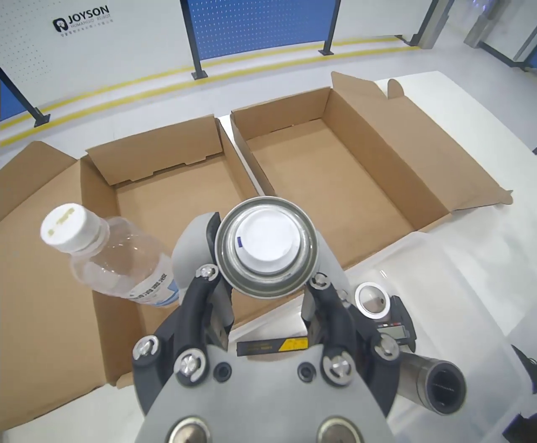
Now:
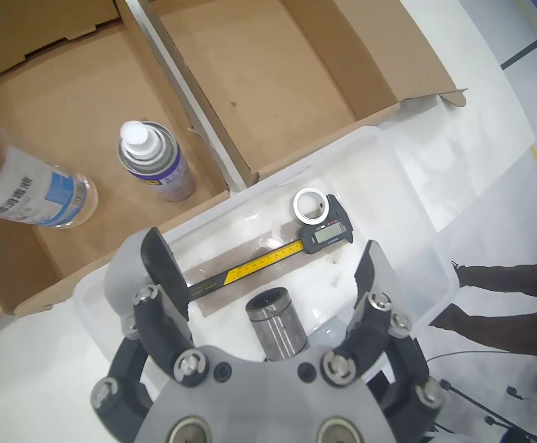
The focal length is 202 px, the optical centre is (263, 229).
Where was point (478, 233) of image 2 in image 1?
out of view
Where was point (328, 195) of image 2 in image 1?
[392, 296]
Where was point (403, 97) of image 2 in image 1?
[453, 208]
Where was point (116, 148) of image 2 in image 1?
hidden
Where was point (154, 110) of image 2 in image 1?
hidden
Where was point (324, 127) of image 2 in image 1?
[379, 230]
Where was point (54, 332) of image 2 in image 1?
[131, 404]
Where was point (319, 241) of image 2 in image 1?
hidden
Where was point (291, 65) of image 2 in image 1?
[347, 181]
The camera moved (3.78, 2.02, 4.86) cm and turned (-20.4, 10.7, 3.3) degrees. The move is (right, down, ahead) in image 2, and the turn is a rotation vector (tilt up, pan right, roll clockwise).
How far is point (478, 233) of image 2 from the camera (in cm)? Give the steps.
Match in image 1: out of view, so can't triangulate
Estimated depth ≈ 121.3 cm
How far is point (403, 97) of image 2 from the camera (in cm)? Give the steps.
Match in image 1: (453, 208)
Lens distortion: too large to triangulate
Estimated depth ≈ 23.9 cm
